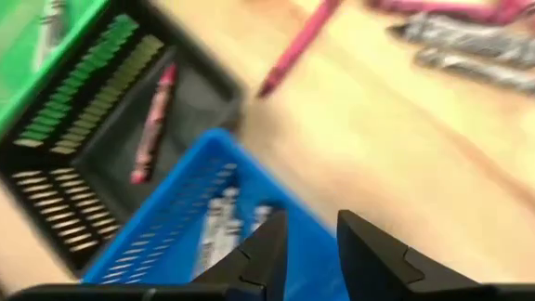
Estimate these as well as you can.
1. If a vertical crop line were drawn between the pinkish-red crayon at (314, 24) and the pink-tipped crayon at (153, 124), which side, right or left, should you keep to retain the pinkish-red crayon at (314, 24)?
Right
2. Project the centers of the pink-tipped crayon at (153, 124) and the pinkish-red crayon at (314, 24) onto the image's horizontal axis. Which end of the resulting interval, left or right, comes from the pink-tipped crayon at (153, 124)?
Left
